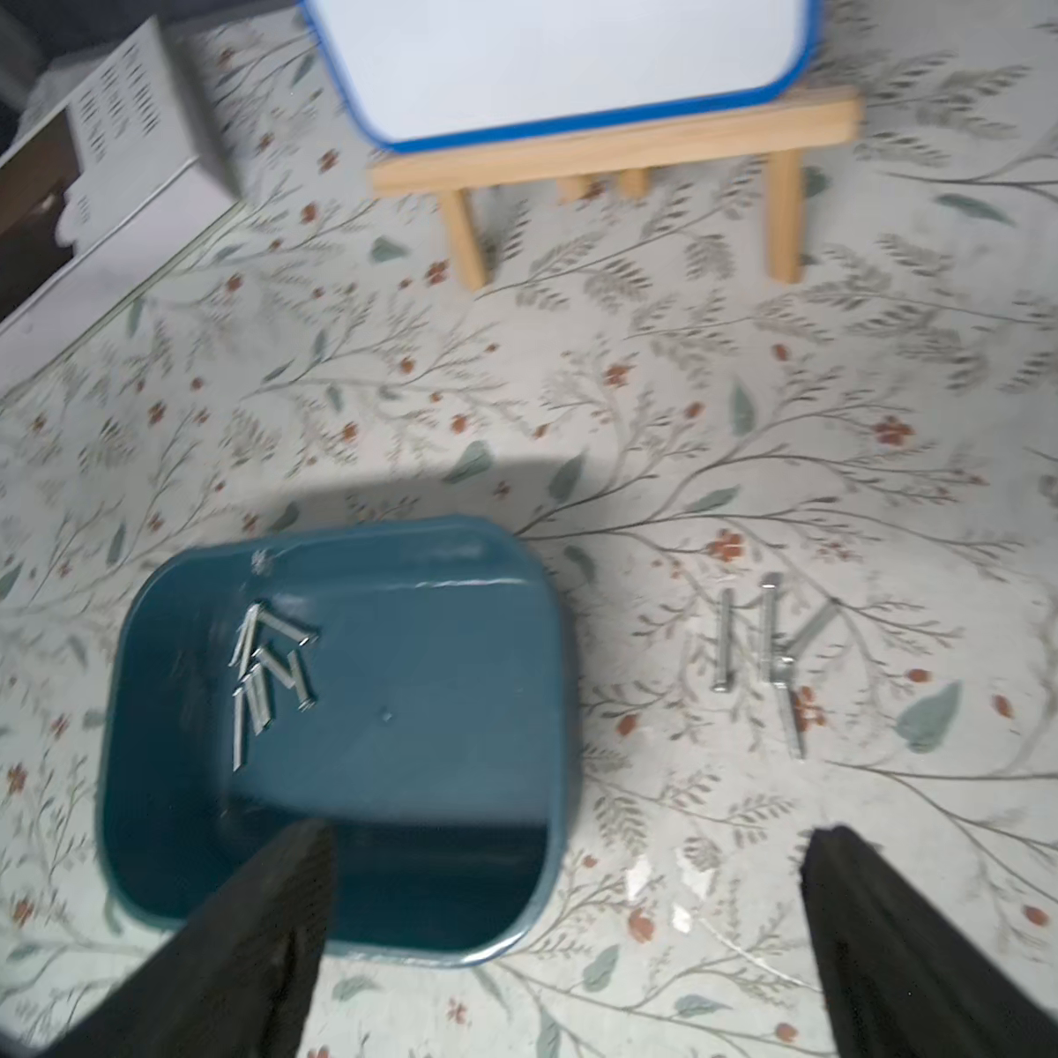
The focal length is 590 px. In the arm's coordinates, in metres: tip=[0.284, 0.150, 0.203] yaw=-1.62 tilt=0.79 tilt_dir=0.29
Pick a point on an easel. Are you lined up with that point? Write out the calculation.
Easel: at (807, 119)
Going straight down, the gripper lands at: (712, 753)
Offset right in the picture: about 0.057 m
Offset up in the picture: about 0.221 m
Picture right, in the arm's axes = (cos(yaw), sin(yaw)) = (cos(-1.62), sin(-1.62)) = (-0.049, -0.999)
Picture up, in the arm's axes = (-sin(yaw), cos(yaw)) = (0.999, -0.049)
Move = offset right * picture right + offset up * picture up = 0.057 * (-0.049, -0.999) + 0.221 * (0.999, -0.049) = (0.218, -0.068) m
Goal = tip + move = (0.284, 0.150) + (0.218, -0.068) = (0.502, 0.082) m
Length of the move = sqrt(0.218^2 + (-0.068)^2) = 0.228 m
Lined up (within 0.02 m)? 0.228 >= 0.02, so no
